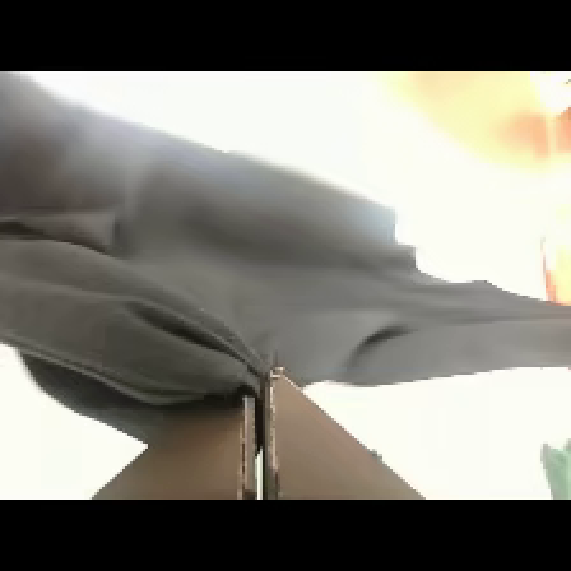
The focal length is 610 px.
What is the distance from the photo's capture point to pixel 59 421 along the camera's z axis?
16.72 inches

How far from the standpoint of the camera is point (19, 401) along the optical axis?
40.6 cm

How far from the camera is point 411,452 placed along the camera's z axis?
2.363ft

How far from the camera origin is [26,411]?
0.409 metres

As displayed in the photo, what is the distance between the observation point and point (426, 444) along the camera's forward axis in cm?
74.8
